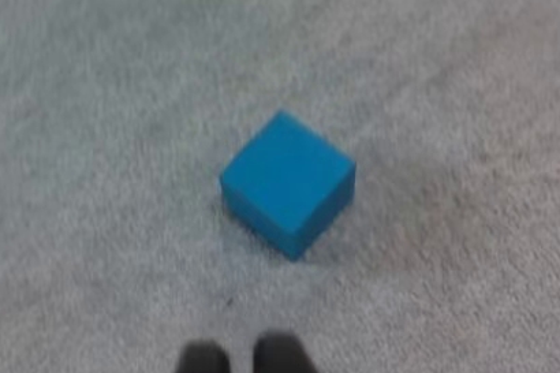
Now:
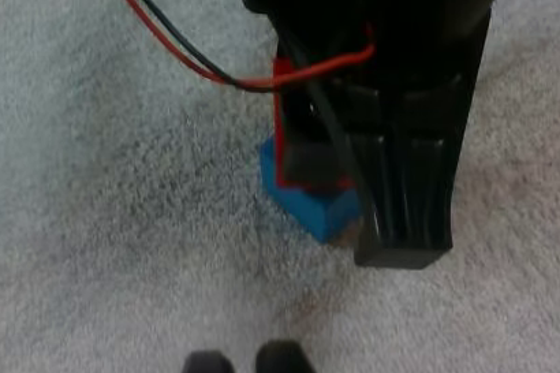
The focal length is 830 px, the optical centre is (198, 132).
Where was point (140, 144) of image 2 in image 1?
[96, 174]
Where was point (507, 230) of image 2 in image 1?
[480, 229]
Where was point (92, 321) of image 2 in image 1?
[65, 369]
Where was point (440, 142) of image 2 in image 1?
moved
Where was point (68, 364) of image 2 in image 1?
out of view
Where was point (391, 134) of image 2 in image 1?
moved
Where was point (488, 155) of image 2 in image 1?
[454, 151]
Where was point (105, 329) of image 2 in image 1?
out of view
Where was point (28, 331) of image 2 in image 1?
out of view
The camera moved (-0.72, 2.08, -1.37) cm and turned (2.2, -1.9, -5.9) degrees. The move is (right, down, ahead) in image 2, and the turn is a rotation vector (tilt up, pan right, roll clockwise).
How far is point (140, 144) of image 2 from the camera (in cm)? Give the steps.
Same point in image 1: (96, 174)
Lens distortion: small
Corrected for the turn = (96, 174) rotated by (-2.2, 1.9, 5.9) degrees = (118, 196)
Shift in y = 196 - 144 = 52 px
Pixels from centre = 196 - 132 = 64 px
Depth = (focal length × move down - pixels from centre × move ahead) / shift = (830 × 2.08 - 64 × (-1.37)) / 52 = (1726.4 - (-87.68)) / 52 = 1814.08 / 52 = 34.9 cm
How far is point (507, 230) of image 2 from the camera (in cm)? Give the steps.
Same point in image 1: (480, 229)
Lens distortion: small
Corrected for the turn = (480, 229) rotated by (-2.2, 1.9, 5.9) degrees = (499, 293)
Shift in y = 293 - 230 = 63 px
Pixels from centre = 293 - 132 = 161 px
Depth = (focal length × move down - pixels from centre × move ahead) / shift = (830 × 2.08 - 161 × (-1.37)) / 63 = (1726.4 - (-220.57)) / 63 = 1946.97 / 63 = 30.9 cm
